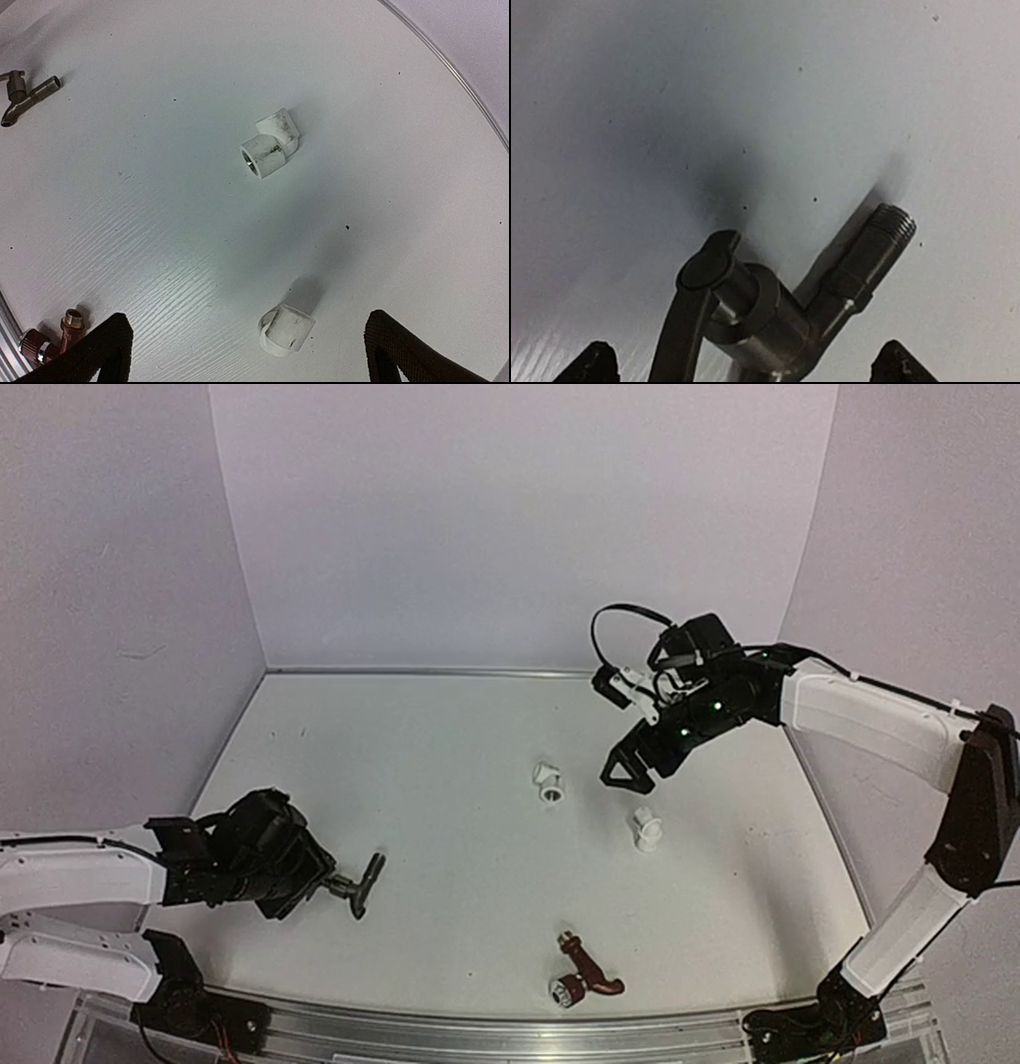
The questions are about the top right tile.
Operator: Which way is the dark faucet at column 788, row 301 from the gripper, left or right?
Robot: right
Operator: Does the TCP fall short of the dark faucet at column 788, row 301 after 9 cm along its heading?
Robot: no
